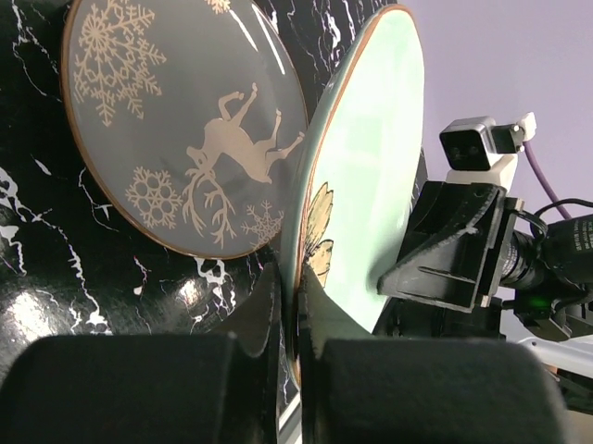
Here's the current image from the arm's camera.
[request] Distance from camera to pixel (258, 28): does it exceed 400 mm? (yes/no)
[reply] no
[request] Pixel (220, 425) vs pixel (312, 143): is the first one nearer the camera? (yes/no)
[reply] yes
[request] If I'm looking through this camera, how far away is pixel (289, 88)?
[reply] around 337 mm
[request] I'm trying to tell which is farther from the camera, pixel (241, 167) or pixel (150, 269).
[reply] pixel (241, 167)
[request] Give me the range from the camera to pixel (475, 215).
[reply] around 270 mm
